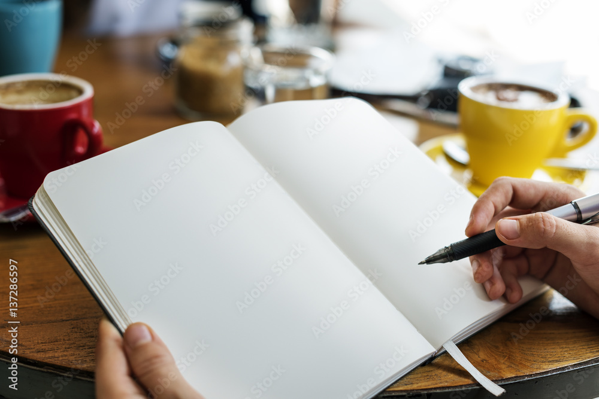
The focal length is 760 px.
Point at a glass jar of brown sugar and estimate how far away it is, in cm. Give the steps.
Location: (212, 69)
Edge pixels: (201, 119), (225, 19)
Size in the image = √((225 - 201)² + (119 - 19)²) = 103 px
Physical size ≈ 9.8 cm
Depth = focal length × physical size / size in the image = 760 × 9.8 / 103 = 72.3 cm
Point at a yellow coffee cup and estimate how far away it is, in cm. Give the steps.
Location: (516, 127)
Edge pixels: (460, 124), (595, 130)
Size in the image = √((595 - 460)² + (130 - 124)²) = 135 px
Physical size ≈ 11.3 cm
Depth = focal length × physical size / size in the image = 760 × 11.3 / 135 = 63.6 cm
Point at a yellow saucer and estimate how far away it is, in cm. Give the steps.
Location: (479, 188)
Edge pixels: (419, 147), (589, 183)
Size in the image = √((589 - 419)² + (183 - 147)²) = 174 px
Physical size ≈ 15.3 cm
Depth = focal length × physical size / size in the image = 760 × 15.3 / 174 = 66.8 cm
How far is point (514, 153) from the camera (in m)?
0.628
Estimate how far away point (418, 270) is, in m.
0.484
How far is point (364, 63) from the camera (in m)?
0.854
